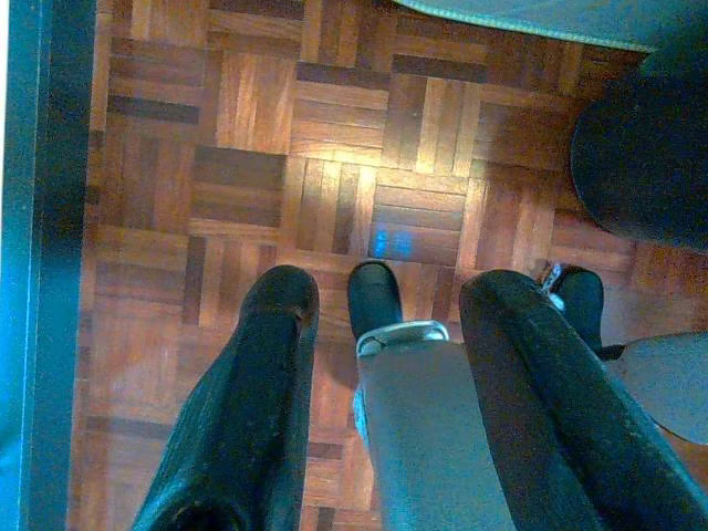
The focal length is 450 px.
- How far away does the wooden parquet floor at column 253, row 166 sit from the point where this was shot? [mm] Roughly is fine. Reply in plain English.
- About 630 mm.
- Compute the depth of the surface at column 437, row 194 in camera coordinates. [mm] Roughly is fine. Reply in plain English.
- Depth: 643 mm.
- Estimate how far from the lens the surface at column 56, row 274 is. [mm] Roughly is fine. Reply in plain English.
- 598 mm.
